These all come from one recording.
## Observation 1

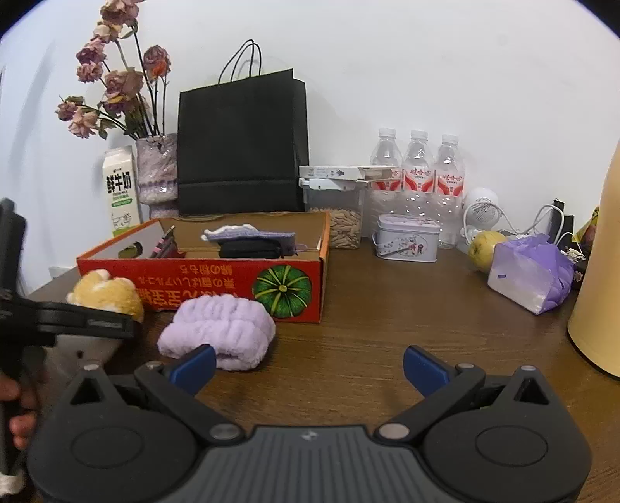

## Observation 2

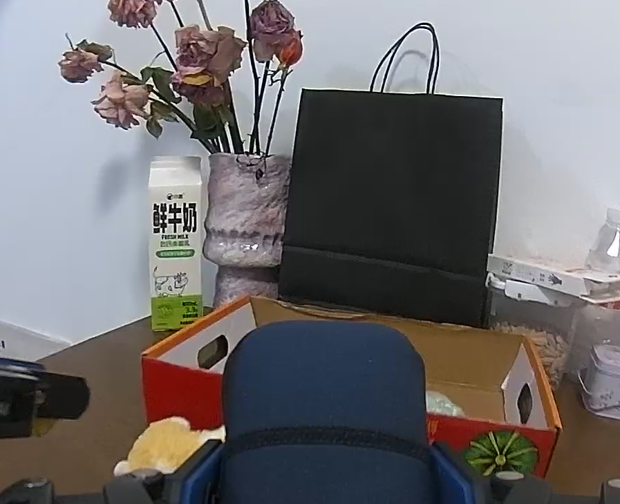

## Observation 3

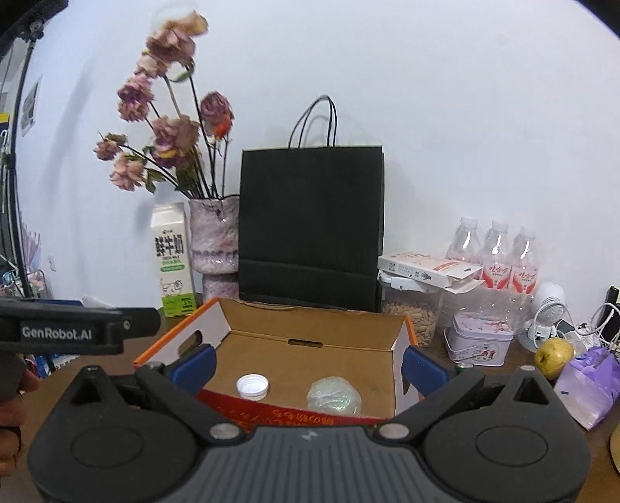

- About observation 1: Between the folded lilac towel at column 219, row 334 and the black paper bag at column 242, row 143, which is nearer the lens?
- the folded lilac towel
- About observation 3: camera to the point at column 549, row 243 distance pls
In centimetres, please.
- about 42.1 centimetres
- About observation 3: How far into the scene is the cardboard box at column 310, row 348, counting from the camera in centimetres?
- about 46.9 centimetres
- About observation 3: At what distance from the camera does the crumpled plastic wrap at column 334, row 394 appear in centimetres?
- about 28.4 centimetres
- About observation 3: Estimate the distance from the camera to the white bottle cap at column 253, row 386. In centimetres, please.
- about 34.8 centimetres
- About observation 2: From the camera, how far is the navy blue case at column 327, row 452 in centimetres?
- about 11.5 centimetres
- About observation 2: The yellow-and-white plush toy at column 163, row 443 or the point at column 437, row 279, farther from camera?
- the point at column 437, row 279
